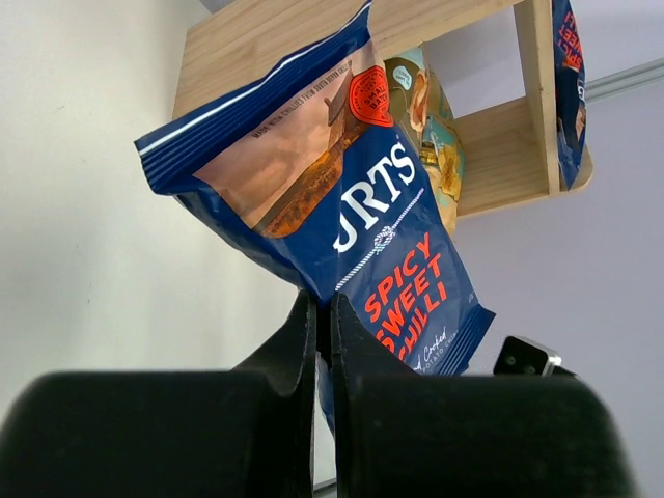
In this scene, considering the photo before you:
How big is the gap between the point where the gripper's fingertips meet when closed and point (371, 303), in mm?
23

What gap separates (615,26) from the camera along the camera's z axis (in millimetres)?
724

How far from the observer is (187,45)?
1.827 feet

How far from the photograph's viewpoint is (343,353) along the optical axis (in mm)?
90

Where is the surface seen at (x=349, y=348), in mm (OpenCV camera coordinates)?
(4, 22, 93)

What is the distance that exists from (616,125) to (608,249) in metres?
0.251

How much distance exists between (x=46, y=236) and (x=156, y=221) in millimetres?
121

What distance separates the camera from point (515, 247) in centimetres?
81.9

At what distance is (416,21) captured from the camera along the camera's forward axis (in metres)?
0.367

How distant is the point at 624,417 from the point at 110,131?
0.853m

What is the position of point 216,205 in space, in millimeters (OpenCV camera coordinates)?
(-31, -13, 108)

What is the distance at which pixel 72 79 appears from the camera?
39.8 centimetres

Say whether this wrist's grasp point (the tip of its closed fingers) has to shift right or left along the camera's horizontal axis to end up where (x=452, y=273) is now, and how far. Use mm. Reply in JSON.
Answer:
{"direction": "right", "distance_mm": 64}

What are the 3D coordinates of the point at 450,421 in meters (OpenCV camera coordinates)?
(0.009, 0.013, 0.031)

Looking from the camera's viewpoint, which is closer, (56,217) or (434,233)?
(434,233)

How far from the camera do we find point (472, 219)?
87.9 cm

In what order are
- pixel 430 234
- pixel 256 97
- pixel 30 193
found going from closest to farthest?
1. pixel 256 97
2. pixel 430 234
3. pixel 30 193

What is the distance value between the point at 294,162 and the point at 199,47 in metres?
0.514

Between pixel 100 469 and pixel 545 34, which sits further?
pixel 545 34

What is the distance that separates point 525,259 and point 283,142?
0.790 m

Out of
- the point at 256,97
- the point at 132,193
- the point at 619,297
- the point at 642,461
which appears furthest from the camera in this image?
the point at 619,297

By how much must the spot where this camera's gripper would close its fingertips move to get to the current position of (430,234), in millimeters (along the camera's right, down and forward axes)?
(47, -28, 42)

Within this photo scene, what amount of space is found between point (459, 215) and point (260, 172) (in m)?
0.629

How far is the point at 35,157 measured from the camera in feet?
1.157

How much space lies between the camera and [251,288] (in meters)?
0.584

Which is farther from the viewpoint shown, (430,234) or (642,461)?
(642,461)

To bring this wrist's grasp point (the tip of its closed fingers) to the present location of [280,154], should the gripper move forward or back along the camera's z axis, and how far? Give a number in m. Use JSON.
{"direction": "back", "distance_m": 0.029}
